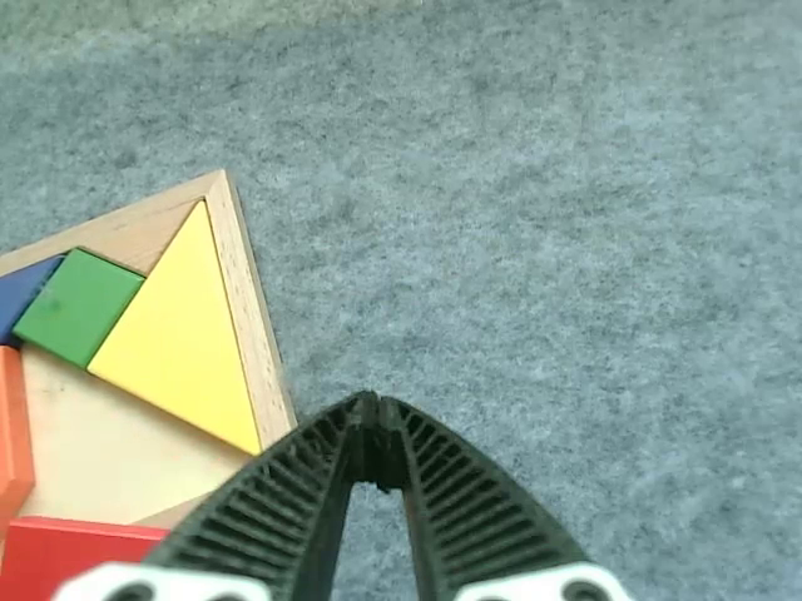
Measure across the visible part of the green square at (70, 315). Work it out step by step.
Actual size ≈ 3.4 cm
Edges: (47, 350), (107, 262)
Apparent size = √((107 − 47)² + (350 − 262)²) = 107 px
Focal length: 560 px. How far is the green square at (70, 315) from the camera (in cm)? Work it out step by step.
Depth = focal length × actual size / apparent size = 560 × 3.4 / 107 = 17.8 cm
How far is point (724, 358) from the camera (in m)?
0.158
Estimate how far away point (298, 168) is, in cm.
21.1
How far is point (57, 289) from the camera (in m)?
0.193
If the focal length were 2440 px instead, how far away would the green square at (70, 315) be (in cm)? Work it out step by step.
Depth = focal length × actual size / apparent size = 2440 × 3.4 / 107 = 77.5 cm
